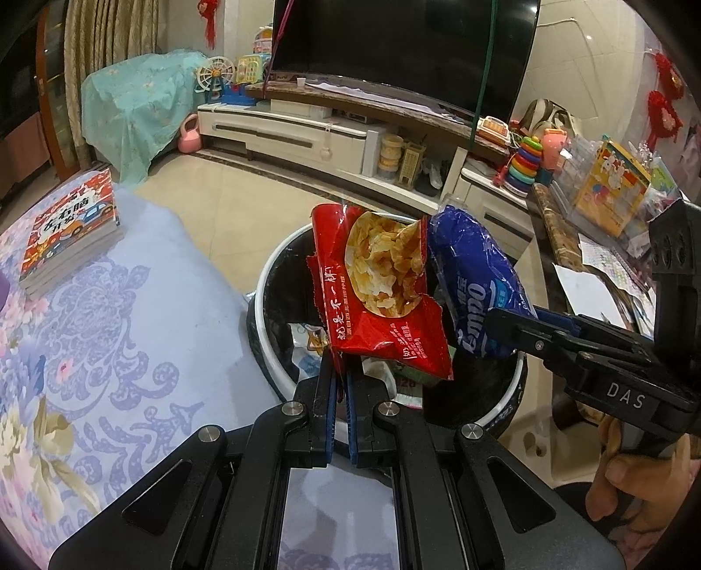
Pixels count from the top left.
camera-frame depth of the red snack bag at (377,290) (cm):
10
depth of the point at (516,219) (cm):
82
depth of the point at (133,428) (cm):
12
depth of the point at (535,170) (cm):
71
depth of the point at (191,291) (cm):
19
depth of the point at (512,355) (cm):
16
